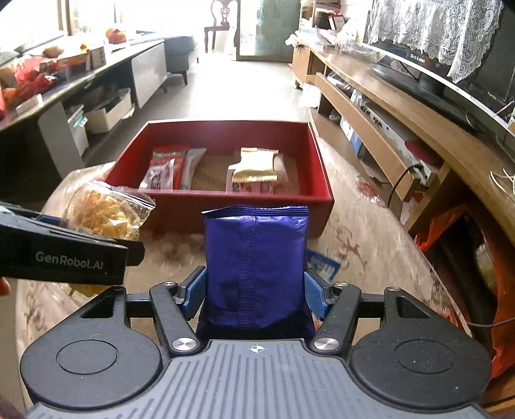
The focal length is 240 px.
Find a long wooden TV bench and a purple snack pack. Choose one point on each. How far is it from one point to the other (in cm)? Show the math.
Long wooden TV bench: at (402, 106), depth: about 38.2 cm
Purple snack pack: at (256, 258), depth: about 12.5 cm
Offset across the image: about 38.3 cm
Depth offset = 38.2 - 12.5 = 25.7 cm
Distance = sqrt(offset across the image^2 + depth offset^2) = sqrt(38.3^2 + 25.7^2) = 46.1 cm
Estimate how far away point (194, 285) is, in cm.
10.5
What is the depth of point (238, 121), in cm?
36.1
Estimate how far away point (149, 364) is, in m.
0.046
